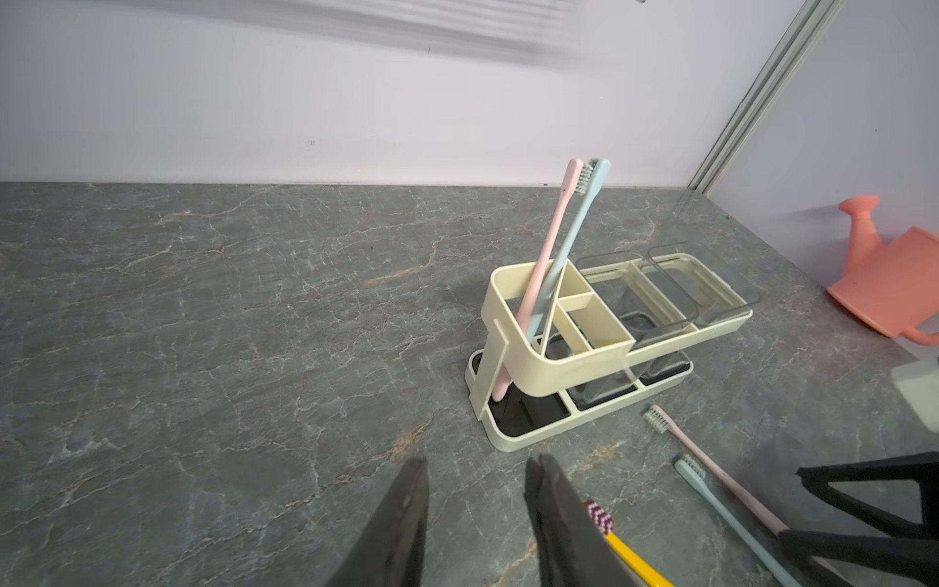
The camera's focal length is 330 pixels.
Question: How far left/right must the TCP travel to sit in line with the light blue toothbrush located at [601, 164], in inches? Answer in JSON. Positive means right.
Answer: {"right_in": 3.4}

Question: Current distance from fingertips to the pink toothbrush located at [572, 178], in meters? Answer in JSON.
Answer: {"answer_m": 0.187}

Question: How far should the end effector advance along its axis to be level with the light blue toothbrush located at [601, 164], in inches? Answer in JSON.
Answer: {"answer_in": 6.9}

